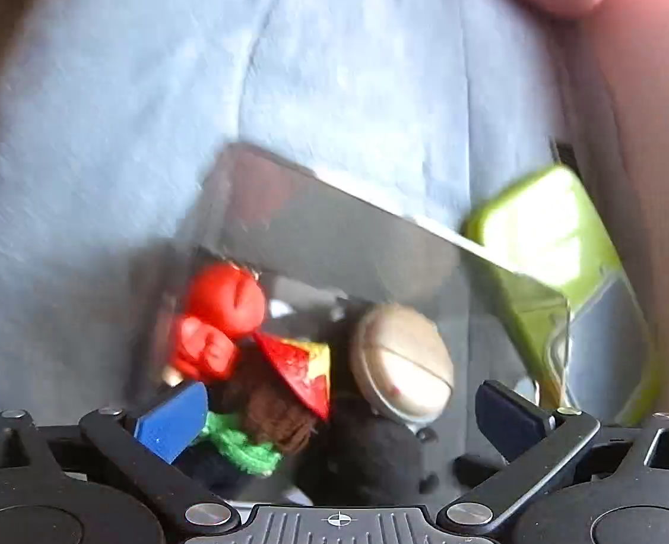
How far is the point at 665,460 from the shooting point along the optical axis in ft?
0.244

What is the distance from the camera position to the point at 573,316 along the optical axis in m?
0.504

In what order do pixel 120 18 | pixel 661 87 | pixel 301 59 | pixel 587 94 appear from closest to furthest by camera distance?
pixel 120 18, pixel 301 59, pixel 661 87, pixel 587 94

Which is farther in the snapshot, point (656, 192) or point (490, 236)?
point (656, 192)

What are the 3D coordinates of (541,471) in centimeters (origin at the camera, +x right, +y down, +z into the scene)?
(3.9, 3.8, 7.2)

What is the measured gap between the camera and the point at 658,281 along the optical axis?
0.573m

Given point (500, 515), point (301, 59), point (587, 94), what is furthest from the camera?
point (587, 94)

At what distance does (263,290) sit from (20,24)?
31.3cm

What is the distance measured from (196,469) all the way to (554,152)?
0.677 meters

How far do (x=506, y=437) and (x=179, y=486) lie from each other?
90 millimetres

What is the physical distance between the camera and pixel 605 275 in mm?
539

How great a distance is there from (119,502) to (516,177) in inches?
23.39

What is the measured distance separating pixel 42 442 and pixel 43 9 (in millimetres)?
370

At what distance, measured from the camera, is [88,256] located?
0.893 ft

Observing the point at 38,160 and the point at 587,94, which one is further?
the point at 587,94

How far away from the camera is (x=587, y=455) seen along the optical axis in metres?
0.080

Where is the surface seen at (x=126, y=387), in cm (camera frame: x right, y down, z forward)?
(-14.2, 7.8, 27.3)

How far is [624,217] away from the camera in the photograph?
0.624 m

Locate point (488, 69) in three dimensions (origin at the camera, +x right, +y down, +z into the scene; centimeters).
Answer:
(22.9, -30.4, 58.6)

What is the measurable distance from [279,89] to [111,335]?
10.22 inches

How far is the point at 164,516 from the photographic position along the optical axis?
0.061 metres

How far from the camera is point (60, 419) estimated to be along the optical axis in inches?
9.54
